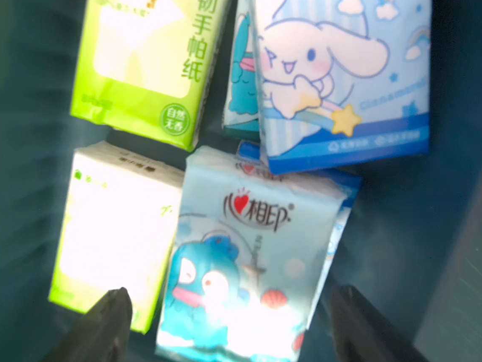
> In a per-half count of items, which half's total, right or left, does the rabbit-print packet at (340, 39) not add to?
left
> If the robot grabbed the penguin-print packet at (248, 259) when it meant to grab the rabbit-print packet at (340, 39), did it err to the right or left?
left
